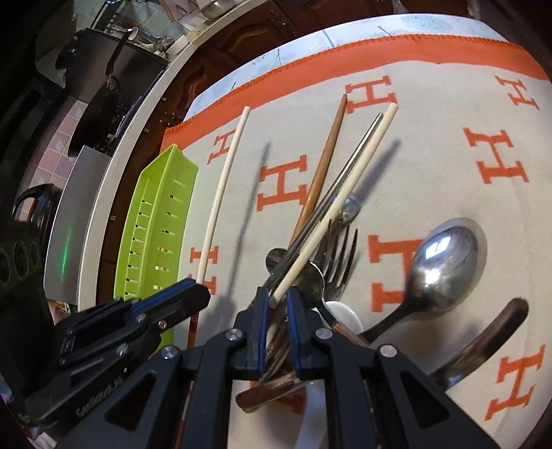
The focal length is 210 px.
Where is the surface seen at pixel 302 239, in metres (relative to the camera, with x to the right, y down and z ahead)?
(0.015, 0.001, 0.122)

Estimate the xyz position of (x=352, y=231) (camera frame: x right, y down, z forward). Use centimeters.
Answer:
(4.7, -0.4, 12.5)

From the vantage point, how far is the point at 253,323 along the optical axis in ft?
0.295

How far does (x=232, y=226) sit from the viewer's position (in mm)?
186

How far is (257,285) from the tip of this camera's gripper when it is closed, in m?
0.030

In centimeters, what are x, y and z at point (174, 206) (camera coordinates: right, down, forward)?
(-11.7, -3.6, 22.1)

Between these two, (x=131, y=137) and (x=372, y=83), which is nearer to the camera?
(x=372, y=83)

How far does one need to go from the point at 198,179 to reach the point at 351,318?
0.228 m

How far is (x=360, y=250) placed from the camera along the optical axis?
0.393ft

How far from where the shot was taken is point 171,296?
0.376ft

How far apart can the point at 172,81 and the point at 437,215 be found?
2.396 feet

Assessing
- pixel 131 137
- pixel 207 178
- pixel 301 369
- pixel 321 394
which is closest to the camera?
pixel 301 369

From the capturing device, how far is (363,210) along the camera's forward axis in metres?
0.125

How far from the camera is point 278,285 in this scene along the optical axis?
0.119m

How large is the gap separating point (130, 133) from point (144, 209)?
0.254 metres

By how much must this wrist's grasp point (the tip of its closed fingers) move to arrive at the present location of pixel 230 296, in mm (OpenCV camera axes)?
(-39, 12, 38)

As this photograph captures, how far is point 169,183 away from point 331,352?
0.230 meters

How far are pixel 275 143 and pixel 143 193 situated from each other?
23.3 cm

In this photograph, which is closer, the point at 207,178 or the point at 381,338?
the point at 381,338

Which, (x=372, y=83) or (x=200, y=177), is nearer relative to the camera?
(x=372, y=83)

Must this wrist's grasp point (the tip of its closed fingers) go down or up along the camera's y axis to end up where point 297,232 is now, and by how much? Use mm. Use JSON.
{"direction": "up", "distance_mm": 40}

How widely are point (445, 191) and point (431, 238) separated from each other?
0.035 m

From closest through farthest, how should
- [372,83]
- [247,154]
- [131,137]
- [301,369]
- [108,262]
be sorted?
[301,369], [372,83], [247,154], [108,262], [131,137]

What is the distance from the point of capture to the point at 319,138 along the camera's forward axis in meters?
0.158

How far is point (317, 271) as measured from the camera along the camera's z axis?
0.119 meters

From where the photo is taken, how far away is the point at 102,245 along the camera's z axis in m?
0.321

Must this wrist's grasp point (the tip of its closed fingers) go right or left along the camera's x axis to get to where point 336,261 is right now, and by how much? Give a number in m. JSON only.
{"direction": "right", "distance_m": 0.035}
